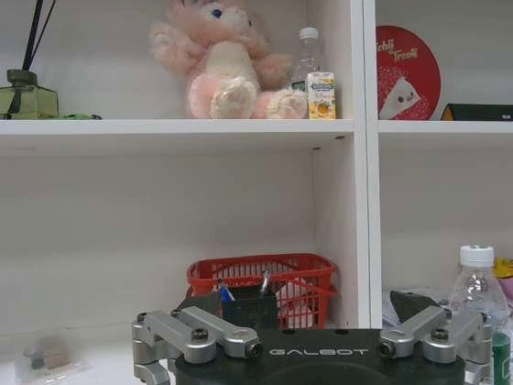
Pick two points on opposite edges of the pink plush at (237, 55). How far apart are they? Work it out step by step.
Real span ≈ 21.4 cm
Endpoints: (154, 55), (287, 55)
Span in pixels = 287 - 154 = 133 px
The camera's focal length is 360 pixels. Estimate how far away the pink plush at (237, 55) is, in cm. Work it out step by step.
Depth = focal length × real span / span in pixels = 360 × 21.4 / 133 = 57.9 cm
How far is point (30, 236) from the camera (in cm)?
64.1
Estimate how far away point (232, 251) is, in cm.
71.0
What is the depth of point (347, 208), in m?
0.544
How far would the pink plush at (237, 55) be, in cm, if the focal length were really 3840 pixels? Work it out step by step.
Depth = focal length × real span / span in pixels = 3840 × 21.4 / 133 = 617.9 cm
